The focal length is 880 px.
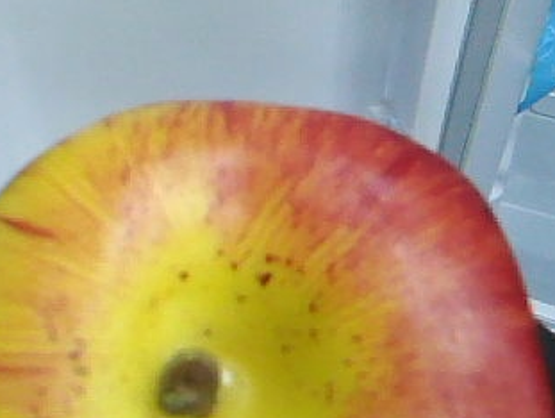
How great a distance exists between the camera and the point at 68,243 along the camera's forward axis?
88 mm

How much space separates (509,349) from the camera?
8.7 cm

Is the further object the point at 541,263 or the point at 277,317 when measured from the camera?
the point at 541,263

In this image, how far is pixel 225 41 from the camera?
0.54 meters

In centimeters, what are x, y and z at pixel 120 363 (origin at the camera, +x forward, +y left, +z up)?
(9.4, 1.6, -1.6)

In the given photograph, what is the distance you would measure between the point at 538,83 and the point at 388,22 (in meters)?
0.24

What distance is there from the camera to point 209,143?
0.307ft

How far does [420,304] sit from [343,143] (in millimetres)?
19

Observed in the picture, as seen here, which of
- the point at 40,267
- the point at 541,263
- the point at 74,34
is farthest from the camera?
the point at 541,263

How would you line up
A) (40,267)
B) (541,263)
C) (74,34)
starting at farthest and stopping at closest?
(541,263), (74,34), (40,267)

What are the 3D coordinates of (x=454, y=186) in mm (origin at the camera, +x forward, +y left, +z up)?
(94, -18, 2)

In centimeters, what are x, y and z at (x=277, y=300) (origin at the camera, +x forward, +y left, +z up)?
(8.9, 0.0, -0.9)

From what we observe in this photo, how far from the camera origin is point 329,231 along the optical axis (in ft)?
0.29

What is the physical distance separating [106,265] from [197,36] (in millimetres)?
455

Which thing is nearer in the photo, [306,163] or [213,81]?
[306,163]

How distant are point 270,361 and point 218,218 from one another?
0.049 feet

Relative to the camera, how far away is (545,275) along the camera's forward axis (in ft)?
4.07

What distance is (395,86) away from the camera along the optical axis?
1.936 feet

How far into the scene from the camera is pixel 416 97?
579 millimetres

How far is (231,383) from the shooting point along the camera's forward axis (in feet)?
0.28

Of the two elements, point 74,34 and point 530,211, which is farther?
point 530,211

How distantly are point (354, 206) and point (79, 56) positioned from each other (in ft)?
1.48
